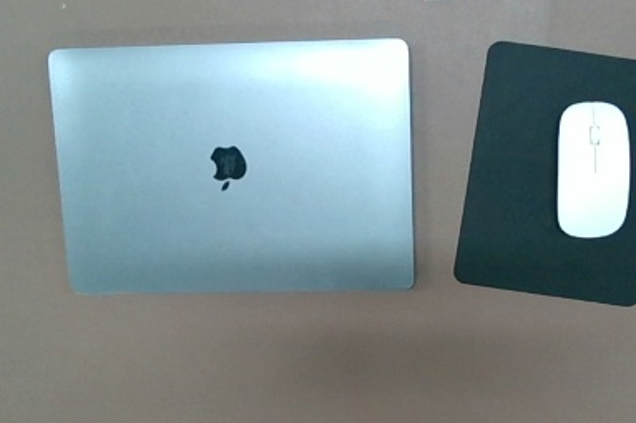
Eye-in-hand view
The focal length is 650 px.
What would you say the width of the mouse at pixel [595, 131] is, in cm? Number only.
5.8
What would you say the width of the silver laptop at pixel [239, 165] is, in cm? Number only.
20.8
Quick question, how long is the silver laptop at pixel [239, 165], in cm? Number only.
30.2
